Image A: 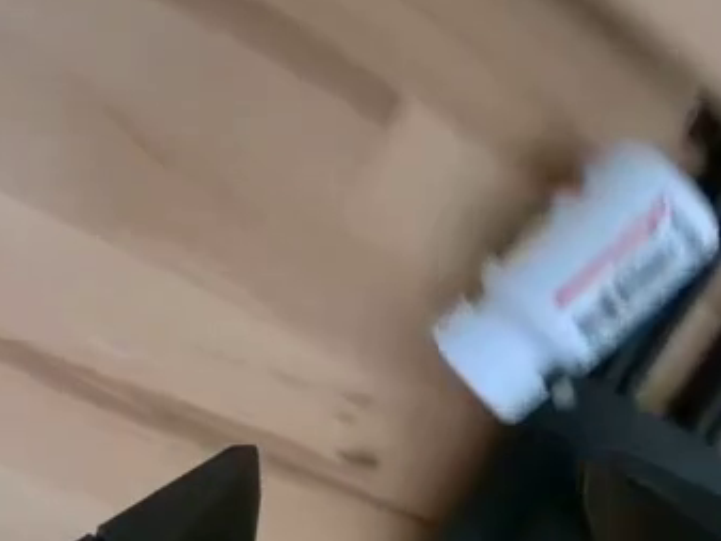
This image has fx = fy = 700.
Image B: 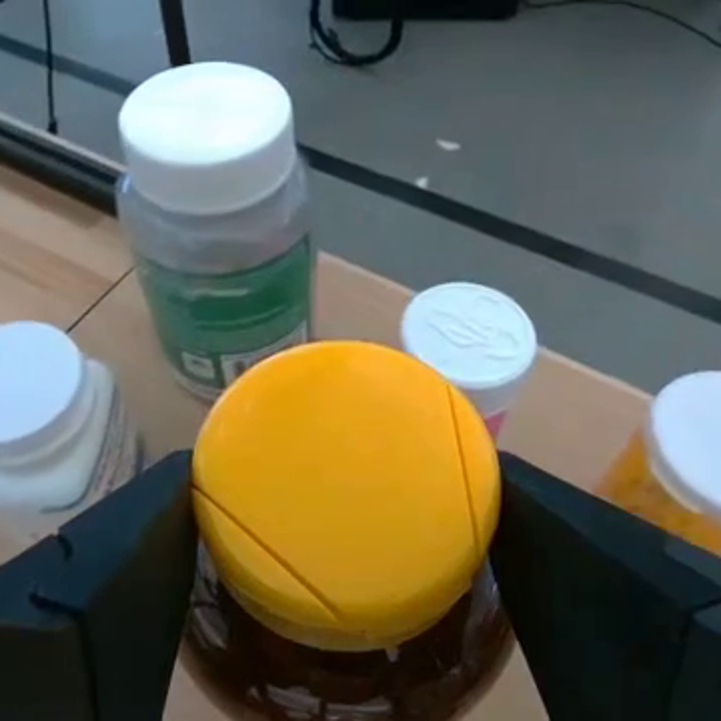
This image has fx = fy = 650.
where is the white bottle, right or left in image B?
left

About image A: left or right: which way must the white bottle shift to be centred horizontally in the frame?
left

